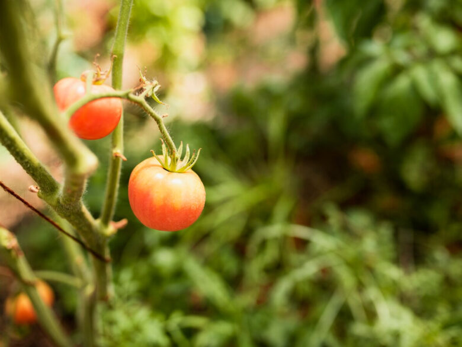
the tomato cluster at column 149, row 175 depth value (centimeters) = 40.0
distance camera to the green stem at column 132, row 99 (centimeters) = 37.2
the green stem at column 132, row 99 / the tomato cluster at column 149, row 175 distance (centimeters) = 6.1
the ripe red tomato at column 165, row 196 range from camera (centimeters) = 39.3
the ripe red tomato at column 165, row 196 to the surface at column 28, row 159 dist (centimeters) = 10.6
